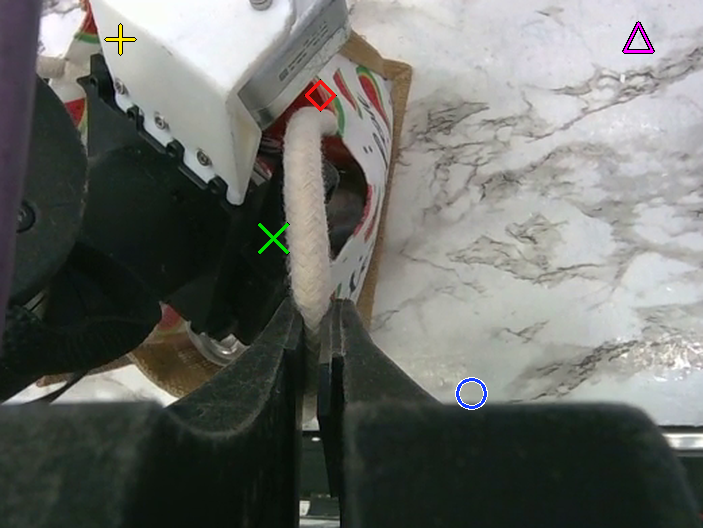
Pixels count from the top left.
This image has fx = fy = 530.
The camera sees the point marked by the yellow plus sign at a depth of thirteen centimetres.
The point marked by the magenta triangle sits thirty-one centimetres from the camera.
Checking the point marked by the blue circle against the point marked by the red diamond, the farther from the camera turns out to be the point marked by the blue circle.
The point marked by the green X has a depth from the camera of twenty centimetres.
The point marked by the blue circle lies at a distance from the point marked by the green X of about twenty-one centimetres.
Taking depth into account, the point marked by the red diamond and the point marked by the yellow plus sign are ten centimetres apart.
